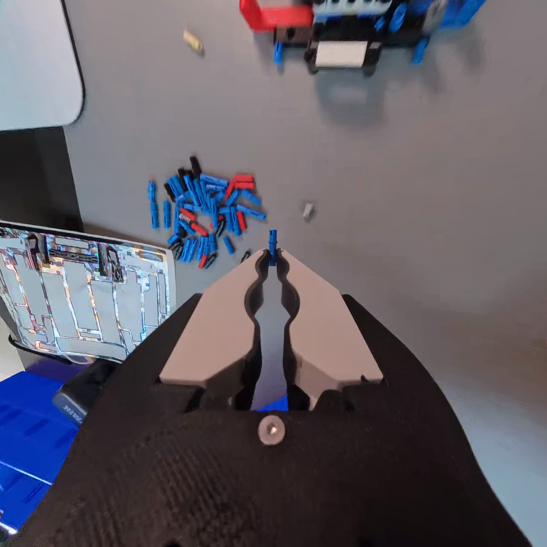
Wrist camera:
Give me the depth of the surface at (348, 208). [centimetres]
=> Approx. 16.8cm
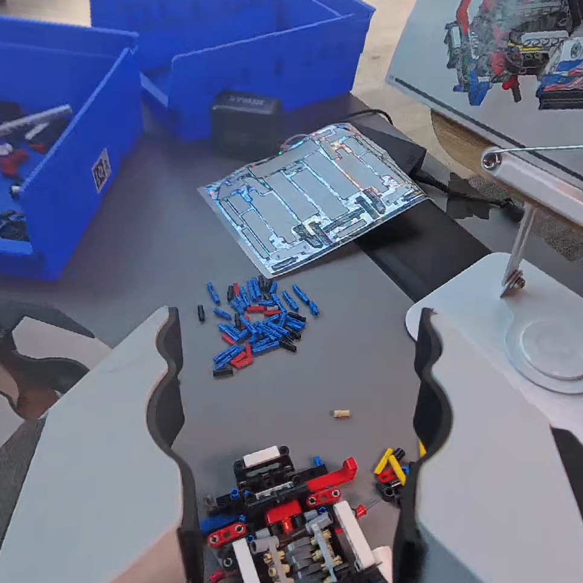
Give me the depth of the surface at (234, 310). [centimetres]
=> Approx. 43.8cm
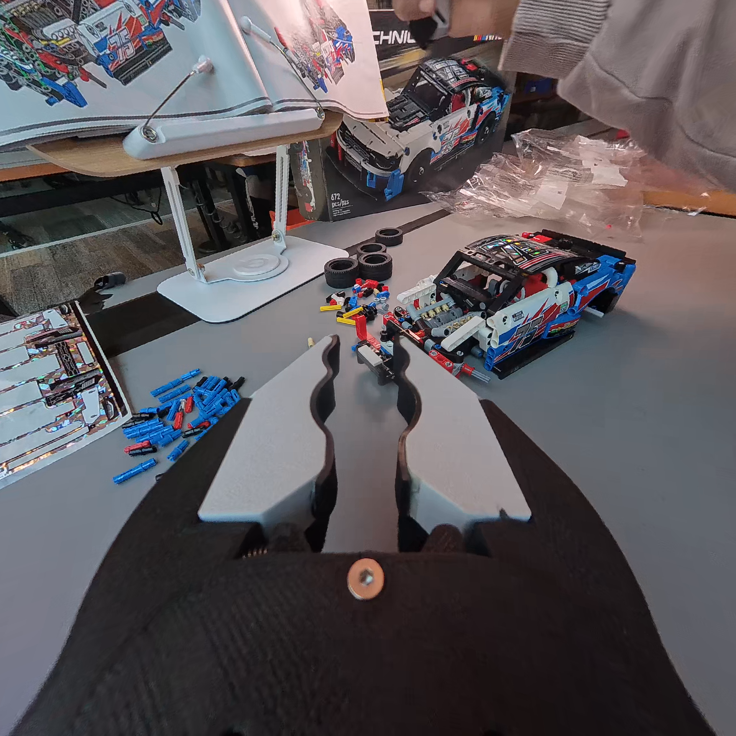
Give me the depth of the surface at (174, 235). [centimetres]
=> Approx. 273.0cm
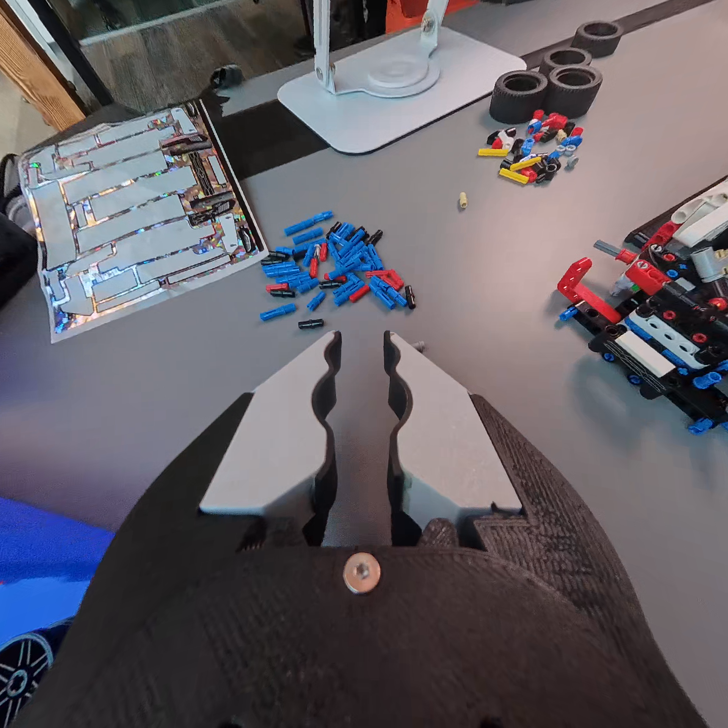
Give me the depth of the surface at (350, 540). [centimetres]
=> Approx. 14.4cm
